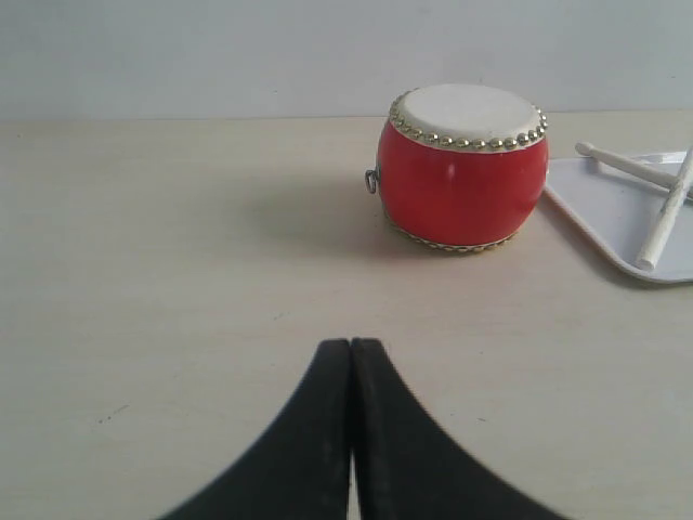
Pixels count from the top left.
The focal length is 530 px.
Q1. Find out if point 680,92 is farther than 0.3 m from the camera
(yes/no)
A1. Yes.

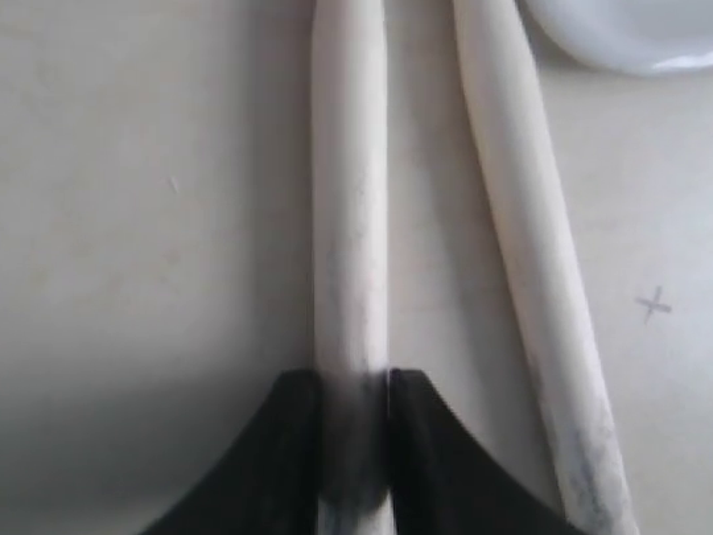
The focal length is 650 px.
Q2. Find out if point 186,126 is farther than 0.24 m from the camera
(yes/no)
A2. No.

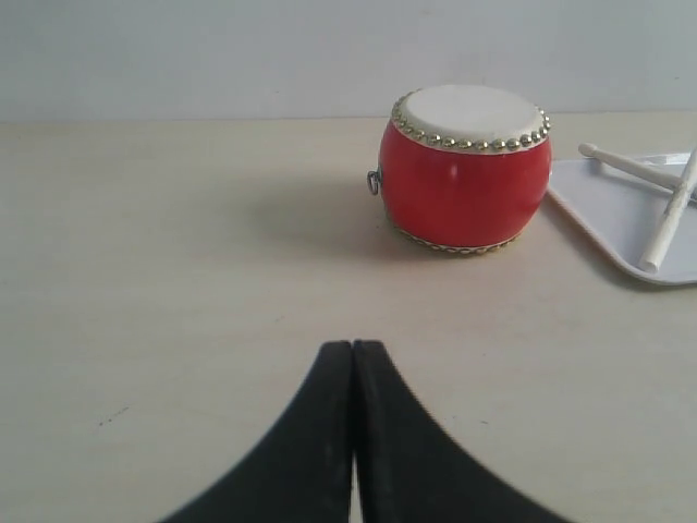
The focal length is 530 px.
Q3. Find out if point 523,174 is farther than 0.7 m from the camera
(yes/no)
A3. No.

